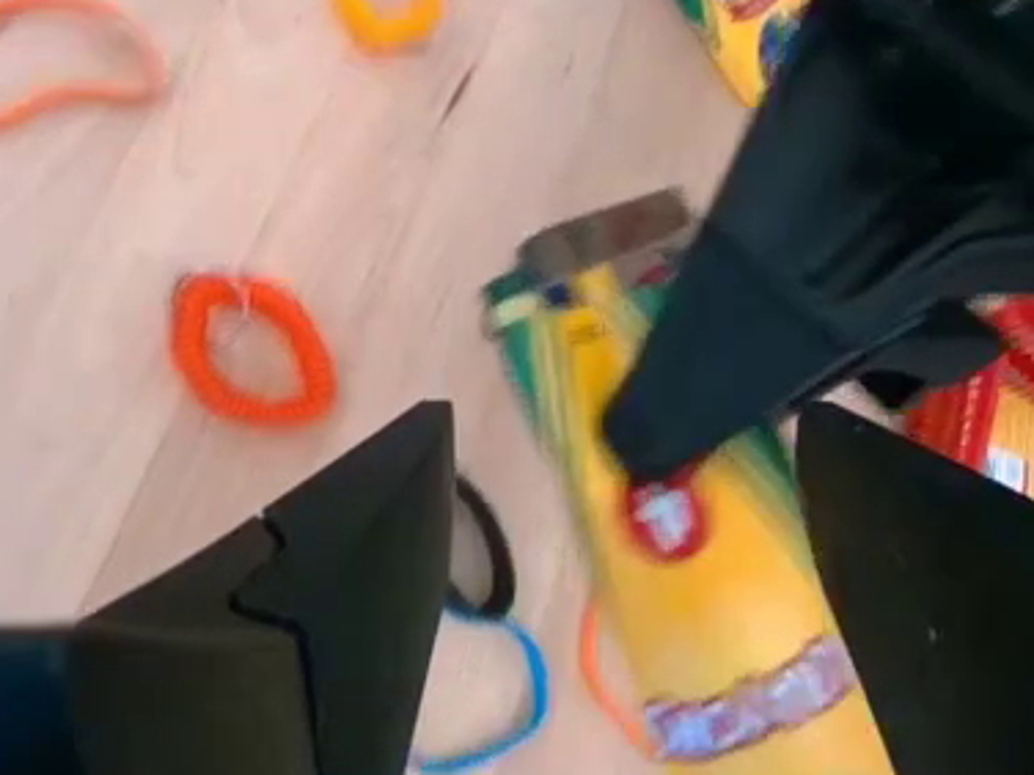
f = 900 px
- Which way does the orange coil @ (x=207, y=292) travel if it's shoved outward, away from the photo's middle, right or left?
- Left.
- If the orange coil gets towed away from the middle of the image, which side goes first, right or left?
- Left.
